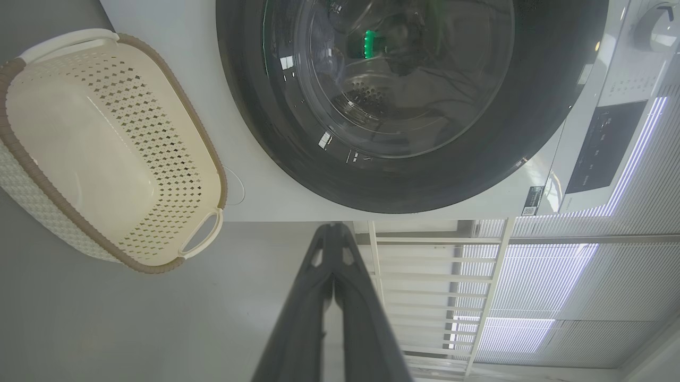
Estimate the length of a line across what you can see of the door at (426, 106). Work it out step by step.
Physical size ≈ 43.9 cm
Endpoints: (237, 106), (573, 106)
Size in the image = 573 - 237 = 336 px
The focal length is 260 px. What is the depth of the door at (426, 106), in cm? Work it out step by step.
Depth = focal length · physical size / size in the image = 260 · 43.9 / 336 = 34.0 cm
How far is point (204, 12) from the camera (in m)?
0.34
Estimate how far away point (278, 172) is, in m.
0.48
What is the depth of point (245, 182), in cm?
50.7
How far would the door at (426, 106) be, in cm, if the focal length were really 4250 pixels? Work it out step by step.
Depth = focal length · physical size / size in the image = 4250 · 43.9 / 336 = 555.3 cm
